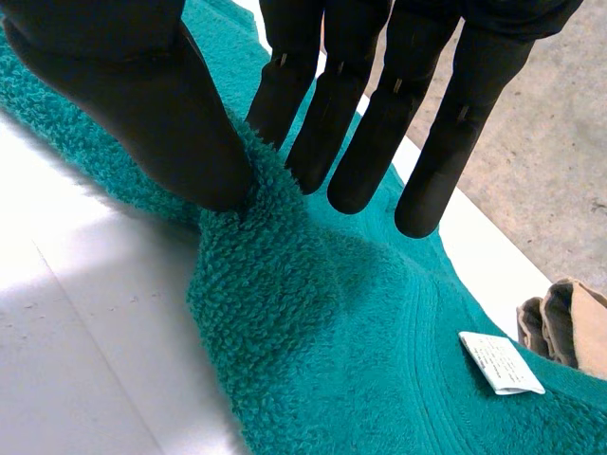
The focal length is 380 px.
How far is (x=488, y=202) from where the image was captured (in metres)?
0.53

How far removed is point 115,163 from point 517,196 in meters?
0.52

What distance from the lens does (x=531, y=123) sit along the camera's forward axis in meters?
0.48

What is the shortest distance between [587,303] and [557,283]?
0.03 m

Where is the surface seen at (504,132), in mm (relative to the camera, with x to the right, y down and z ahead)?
(275, -124, 501)

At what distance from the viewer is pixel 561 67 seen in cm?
44.7

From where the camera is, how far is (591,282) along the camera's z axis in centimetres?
48.6

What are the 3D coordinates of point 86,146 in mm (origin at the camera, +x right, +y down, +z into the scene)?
(-81, -30, 141)

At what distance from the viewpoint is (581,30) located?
0.43m

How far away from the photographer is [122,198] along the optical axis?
14.2 cm

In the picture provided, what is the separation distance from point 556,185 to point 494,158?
3.24 inches

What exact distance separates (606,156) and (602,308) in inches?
11.15

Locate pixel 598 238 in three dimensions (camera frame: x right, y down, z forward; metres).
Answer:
(0.377, 0.018, 0.467)

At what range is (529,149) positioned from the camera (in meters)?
0.49

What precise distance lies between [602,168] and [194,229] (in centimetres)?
50.9

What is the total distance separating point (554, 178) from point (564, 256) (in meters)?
0.11

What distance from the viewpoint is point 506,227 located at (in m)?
0.53

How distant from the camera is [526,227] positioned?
0.51 meters
